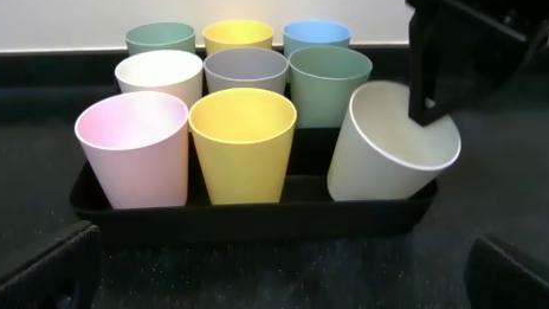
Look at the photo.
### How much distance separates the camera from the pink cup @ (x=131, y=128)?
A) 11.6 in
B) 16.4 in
A) 11.6 in

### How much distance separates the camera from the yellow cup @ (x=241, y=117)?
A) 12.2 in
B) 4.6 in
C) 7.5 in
A) 12.2 in

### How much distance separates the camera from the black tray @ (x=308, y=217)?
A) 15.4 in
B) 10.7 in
B) 10.7 in

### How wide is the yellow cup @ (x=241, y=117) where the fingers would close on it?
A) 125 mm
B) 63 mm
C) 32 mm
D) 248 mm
B) 63 mm

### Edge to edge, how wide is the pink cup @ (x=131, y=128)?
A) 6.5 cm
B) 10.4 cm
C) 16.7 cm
A) 6.5 cm

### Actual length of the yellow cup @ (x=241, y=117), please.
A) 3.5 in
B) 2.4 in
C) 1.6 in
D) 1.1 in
A) 3.5 in

